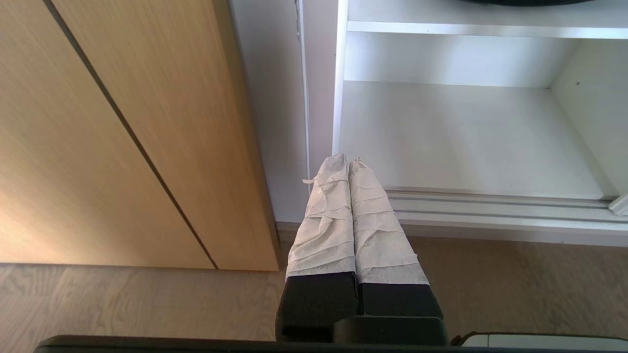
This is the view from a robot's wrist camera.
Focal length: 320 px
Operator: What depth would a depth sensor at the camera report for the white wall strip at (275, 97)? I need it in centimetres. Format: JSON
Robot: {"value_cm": 49.6}
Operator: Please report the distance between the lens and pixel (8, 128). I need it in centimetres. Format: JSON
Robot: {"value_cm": 39.9}
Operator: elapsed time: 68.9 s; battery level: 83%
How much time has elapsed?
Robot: 68.9 s
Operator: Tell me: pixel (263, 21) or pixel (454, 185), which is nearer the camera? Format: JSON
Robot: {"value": "pixel (263, 21)"}
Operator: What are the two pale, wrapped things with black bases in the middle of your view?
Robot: They are the fingers of my gripper, wrapped in whitish tape.
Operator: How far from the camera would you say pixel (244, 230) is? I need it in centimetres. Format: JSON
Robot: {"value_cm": 60.8}
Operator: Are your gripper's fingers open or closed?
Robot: They are closed, or very nearly so, with the two fingers side by side.
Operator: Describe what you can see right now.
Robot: My tape-wrapped gripper fingers are in front of a white shelving unit, with light wooden panels to the left and a wood-look floor below.
